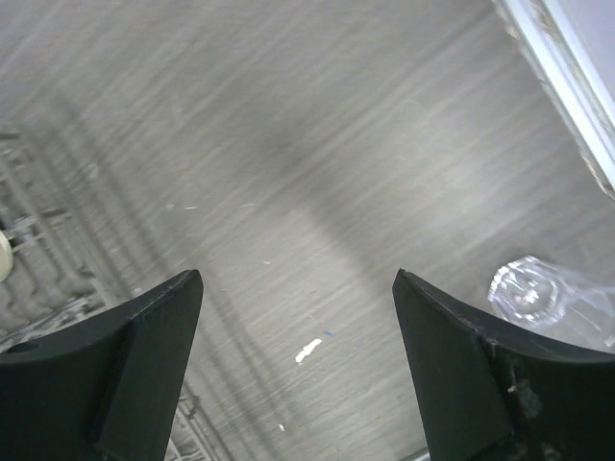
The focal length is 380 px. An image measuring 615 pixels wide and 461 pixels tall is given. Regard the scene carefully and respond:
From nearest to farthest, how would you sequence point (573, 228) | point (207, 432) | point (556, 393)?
1. point (556, 393)
2. point (573, 228)
3. point (207, 432)

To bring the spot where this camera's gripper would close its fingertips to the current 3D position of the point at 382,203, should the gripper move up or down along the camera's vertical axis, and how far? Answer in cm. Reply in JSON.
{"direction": "up", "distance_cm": 4.4}

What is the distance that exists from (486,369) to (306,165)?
249mm

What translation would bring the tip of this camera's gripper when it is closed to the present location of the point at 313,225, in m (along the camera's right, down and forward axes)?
(0.012, -0.026, 0.172)

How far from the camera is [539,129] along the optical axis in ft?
0.950

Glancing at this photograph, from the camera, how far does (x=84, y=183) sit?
0.326 meters

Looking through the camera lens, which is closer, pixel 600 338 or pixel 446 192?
pixel 446 192

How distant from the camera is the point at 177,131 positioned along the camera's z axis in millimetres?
309

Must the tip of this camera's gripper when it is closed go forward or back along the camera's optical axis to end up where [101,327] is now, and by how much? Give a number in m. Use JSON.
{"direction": "back", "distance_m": 0.061}

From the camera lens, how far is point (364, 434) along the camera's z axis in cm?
36.9

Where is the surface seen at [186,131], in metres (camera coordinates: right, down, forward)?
(-0.095, -0.085, 0.309)

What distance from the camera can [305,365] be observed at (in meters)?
0.355

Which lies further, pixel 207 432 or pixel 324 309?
pixel 207 432

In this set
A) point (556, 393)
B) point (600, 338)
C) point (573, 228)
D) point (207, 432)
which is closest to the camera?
point (556, 393)

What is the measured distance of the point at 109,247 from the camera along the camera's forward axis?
0.339m

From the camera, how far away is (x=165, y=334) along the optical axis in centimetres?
11.2

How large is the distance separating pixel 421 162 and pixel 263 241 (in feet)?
0.479

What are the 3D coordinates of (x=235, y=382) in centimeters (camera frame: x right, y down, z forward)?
(-6.4, 14.4, 36.5)

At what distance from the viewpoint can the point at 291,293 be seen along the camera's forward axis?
33.8 centimetres

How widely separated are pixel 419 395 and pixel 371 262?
0.679ft

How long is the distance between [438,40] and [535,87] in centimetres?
8.2

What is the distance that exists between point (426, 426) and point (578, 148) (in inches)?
11.00

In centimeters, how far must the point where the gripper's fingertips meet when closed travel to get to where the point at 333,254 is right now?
17.9

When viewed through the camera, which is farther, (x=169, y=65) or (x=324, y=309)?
(x=324, y=309)

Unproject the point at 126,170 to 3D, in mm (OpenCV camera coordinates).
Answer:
(-150, -55, 320)

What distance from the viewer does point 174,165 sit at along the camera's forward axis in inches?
12.46

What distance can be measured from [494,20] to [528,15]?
23 mm
